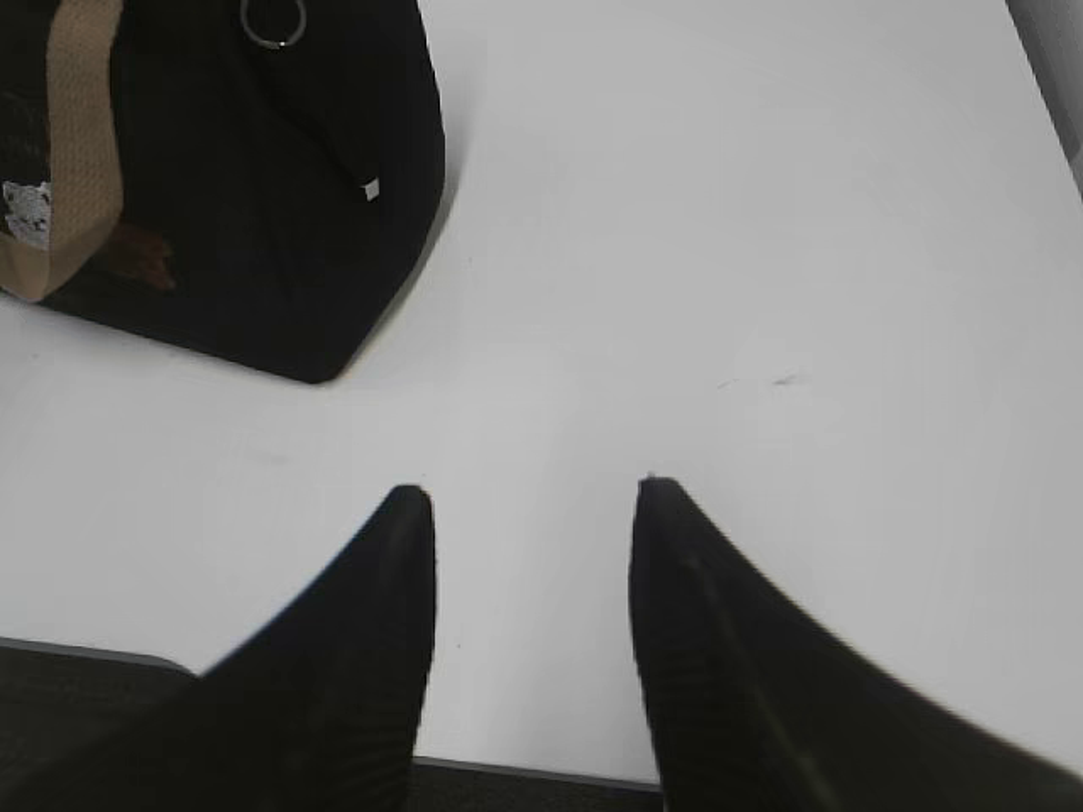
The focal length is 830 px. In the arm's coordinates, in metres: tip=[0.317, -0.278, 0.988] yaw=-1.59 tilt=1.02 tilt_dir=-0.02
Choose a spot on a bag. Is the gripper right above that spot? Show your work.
Bag: at (256, 185)
Going straight down, the gripper lands at: (531, 782)
Gap right in the picture: about -0.102 m
Gap up in the picture: about 0.192 m
Picture right, in the arm's axes = (cos(yaw), sin(yaw)) = (cos(-1.59), sin(-1.59)) = (-0.019, -1.000)
Picture up, in the arm's axes = (-sin(yaw), cos(yaw)) = (1.000, -0.019)
Move = gap right * picture right + gap up * picture up = -0.102 * (-0.019, -1.000) + 0.192 * (1.000, -0.019) = (0.194, 0.098) m
New position = tip + move = (0.317, -0.278) + (0.194, 0.098) = (0.511, -0.180) m
Distance to move = sqrt(0.194^2 + 0.098^2) = 0.217 m
Lined up (within 0.02 m)? 0.217 >= 0.02, so no
